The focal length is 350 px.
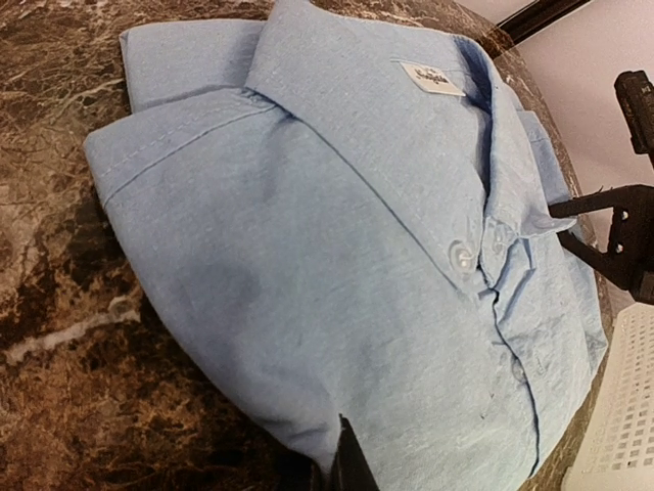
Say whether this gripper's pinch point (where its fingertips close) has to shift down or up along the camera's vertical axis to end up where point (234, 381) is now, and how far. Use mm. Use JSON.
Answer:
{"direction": "up", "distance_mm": 24}

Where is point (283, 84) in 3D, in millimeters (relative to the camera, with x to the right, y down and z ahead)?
(-10, -48, 96)

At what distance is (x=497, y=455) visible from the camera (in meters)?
0.103

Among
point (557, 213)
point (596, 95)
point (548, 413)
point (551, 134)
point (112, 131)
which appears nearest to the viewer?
point (112, 131)

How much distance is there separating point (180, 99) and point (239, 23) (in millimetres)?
44

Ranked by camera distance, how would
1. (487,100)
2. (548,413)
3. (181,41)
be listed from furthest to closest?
(487,100), (548,413), (181,41)

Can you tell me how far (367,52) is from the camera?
0.110 meters

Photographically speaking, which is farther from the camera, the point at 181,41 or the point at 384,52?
the point at 384,52

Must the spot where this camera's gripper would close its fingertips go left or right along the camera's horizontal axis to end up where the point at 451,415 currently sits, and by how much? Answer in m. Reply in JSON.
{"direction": "right", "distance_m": 0.040}

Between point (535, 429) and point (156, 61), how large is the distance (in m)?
0.200

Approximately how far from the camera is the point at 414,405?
0.092m

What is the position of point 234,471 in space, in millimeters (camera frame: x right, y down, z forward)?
(-25, 68, 89)

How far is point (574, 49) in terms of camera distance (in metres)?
0.353

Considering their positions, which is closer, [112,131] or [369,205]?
[112,131]

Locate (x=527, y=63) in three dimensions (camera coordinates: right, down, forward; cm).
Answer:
(32.0, -27.9, 41.9)

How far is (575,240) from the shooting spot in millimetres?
190

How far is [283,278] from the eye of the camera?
0.083m

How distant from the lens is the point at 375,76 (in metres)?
0.109

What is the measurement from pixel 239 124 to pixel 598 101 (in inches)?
20.45

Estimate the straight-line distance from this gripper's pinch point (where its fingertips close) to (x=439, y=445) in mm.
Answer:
37

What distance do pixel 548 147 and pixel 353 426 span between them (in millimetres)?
234

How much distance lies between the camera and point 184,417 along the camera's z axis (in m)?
0.087

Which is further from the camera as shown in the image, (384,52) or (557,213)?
(557,213)

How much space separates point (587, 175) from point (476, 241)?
41.4cm

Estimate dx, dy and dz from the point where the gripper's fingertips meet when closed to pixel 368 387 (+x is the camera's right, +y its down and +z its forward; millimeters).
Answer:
(11, -17, -5)

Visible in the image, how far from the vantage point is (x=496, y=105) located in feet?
0.473

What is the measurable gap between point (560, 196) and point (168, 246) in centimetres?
24.6
